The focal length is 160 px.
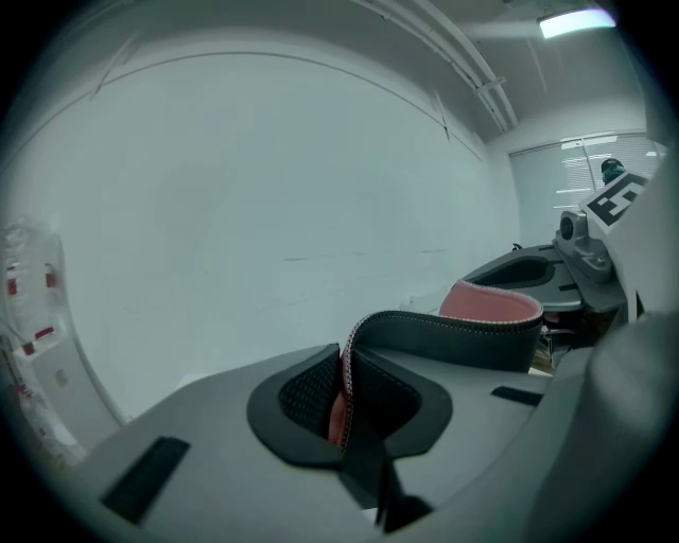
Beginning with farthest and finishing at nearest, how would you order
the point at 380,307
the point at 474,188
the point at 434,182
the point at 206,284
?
1. the point at 474,188
2. the point at 434,182
3. the point at 380,307
4. the point at 206,284

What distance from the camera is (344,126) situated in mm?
582

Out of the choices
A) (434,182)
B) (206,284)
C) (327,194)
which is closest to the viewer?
(206,284)

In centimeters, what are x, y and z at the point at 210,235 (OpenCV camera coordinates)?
(-41.6, -10.7, 42.2)

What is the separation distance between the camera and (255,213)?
0.480 metres

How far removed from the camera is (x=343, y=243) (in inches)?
24.54

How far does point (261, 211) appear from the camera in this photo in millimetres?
488

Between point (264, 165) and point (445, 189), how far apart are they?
1079mm

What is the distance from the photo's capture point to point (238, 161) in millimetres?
431

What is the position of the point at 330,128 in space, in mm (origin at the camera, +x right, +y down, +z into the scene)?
(-45, -607, 557)

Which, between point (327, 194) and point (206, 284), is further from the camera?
point (327, 194)

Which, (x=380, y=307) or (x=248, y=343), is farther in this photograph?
(x=380, y=307)

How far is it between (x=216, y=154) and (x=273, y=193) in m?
0.255

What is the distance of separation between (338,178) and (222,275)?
1.833ft

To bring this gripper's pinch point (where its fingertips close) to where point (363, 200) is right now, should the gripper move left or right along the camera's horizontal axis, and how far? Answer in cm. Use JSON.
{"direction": "right", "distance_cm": 8.8}

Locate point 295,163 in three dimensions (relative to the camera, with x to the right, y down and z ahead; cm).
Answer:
(-16.9, -39.2, 51.8)

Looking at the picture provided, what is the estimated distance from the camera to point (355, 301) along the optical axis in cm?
65.8

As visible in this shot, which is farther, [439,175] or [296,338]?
[439,175]

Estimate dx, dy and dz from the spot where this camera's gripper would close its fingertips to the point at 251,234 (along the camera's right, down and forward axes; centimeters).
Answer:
(-30.1, -16.7, 37.1)

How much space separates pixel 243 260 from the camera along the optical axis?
0.474 meters

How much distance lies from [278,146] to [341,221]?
0.373 meters

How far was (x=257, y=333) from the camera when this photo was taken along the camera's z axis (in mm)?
500

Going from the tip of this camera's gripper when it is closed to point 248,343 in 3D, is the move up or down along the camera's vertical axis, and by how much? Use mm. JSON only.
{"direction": "down", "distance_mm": 206}

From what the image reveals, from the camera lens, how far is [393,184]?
714mm

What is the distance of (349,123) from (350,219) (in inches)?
18.79

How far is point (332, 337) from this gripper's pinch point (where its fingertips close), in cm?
55.8

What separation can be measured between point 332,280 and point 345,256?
109 millimetres
